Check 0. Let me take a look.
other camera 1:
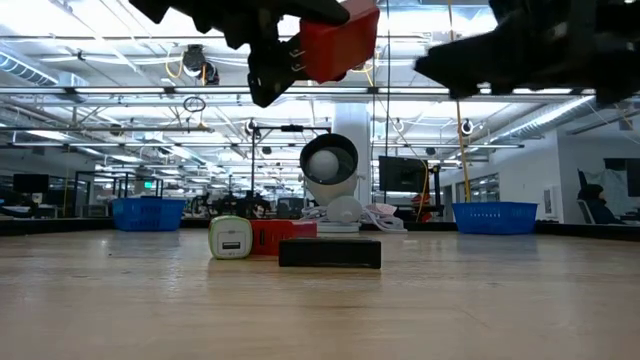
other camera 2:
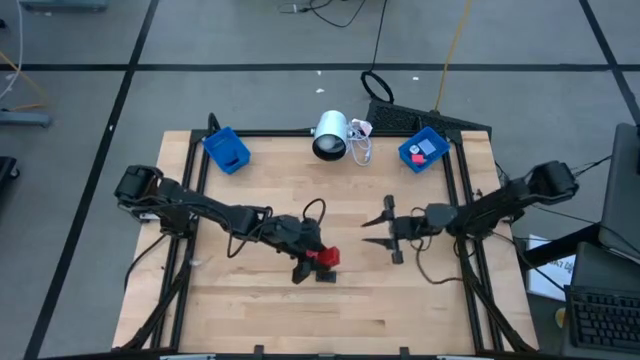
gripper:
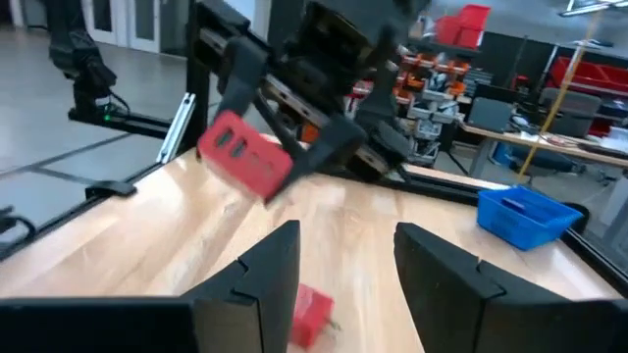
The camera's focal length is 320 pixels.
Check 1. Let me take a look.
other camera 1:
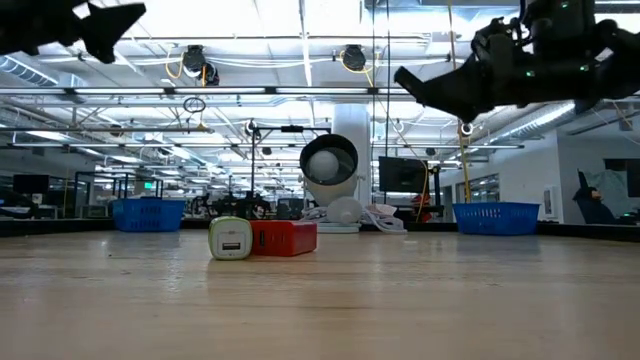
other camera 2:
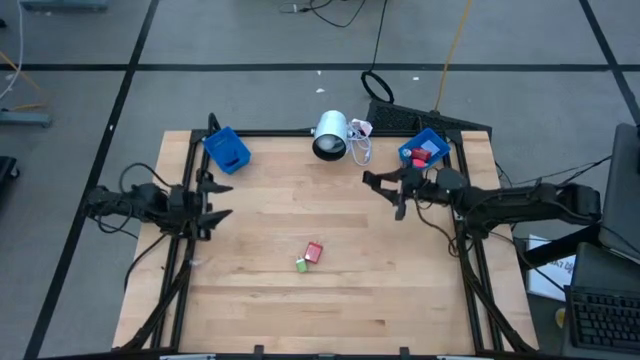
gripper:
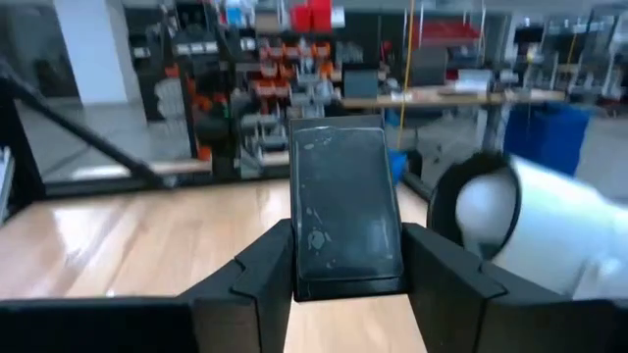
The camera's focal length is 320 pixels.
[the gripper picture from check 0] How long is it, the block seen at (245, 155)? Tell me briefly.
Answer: 4.8 cm or so.
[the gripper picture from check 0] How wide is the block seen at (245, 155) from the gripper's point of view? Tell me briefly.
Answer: 3.0 cm, roughly.
